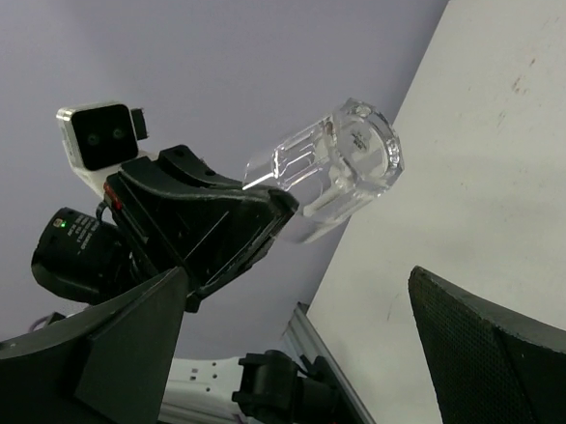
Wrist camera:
Give the depth of point [547, 393] relative to the camera. [m] Roughly is fine. approx. 0.06 m
How far are point [54, 409] and point [78, 138] from each other, in m? Roughly is fine. approx. 0.22 m
which one is more distant point [283, 6] or point [78, 138] point [283, 6]
Not the pixel distance, the real one: how far is point [213, 74] from point [547, 393], in m? Roughly is fine. approx. 0.74 m
